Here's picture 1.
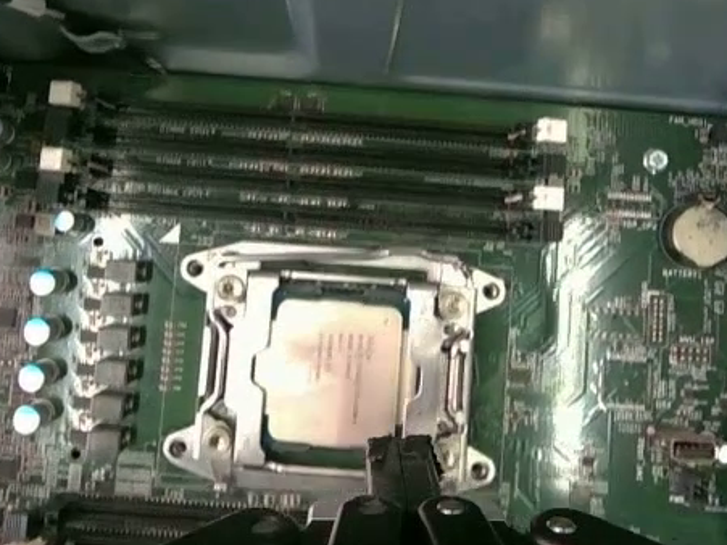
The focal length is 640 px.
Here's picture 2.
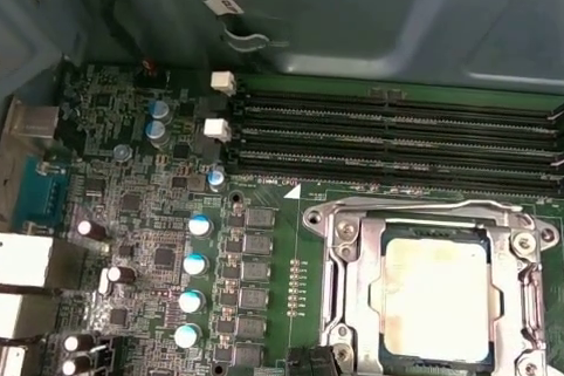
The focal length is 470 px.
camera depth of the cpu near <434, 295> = 17.2 cm
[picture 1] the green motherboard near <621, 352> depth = 20.4 cm
